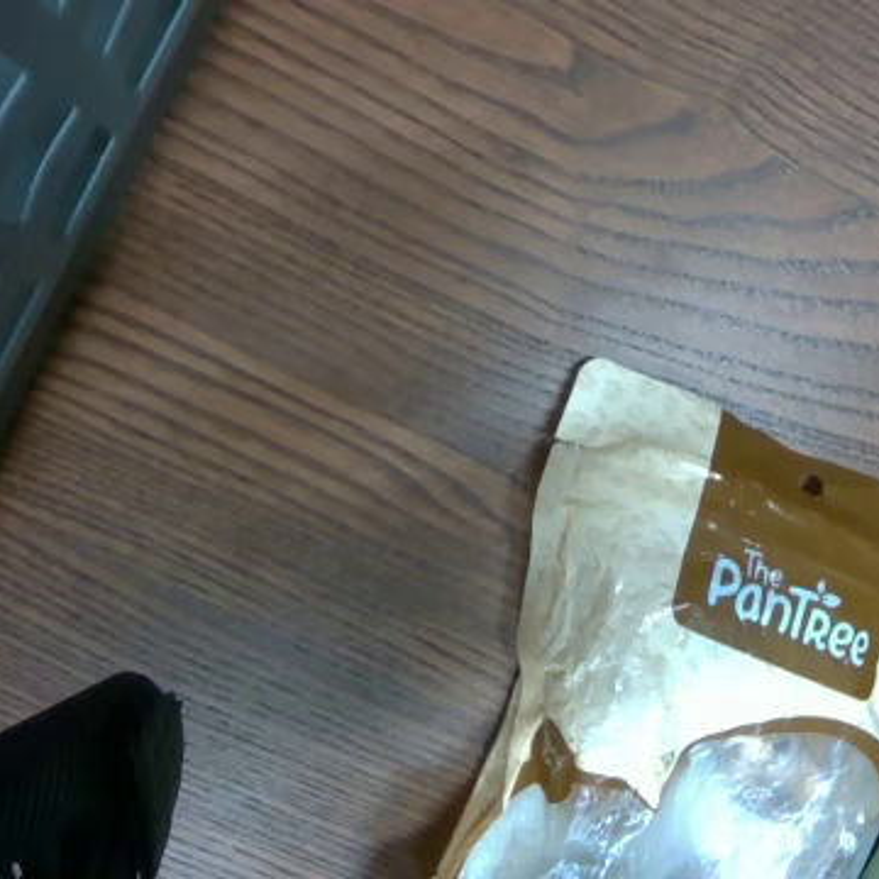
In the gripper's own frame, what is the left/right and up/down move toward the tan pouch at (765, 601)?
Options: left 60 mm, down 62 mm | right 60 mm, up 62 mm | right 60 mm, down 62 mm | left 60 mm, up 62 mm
right 60 mm, down 62 mm
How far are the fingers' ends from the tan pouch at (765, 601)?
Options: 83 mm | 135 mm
135 mm
